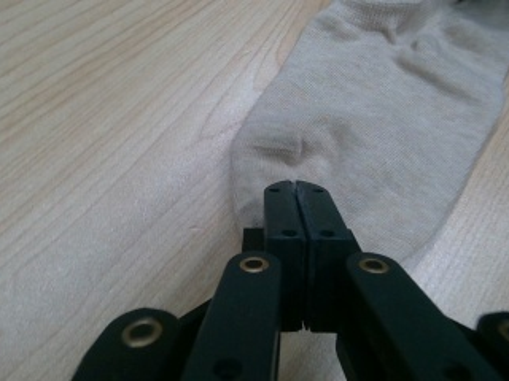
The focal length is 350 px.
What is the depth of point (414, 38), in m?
0.150
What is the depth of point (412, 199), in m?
0.113
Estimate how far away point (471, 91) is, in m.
0.142
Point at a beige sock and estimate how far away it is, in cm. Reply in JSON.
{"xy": [369, 123], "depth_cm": 12.0}
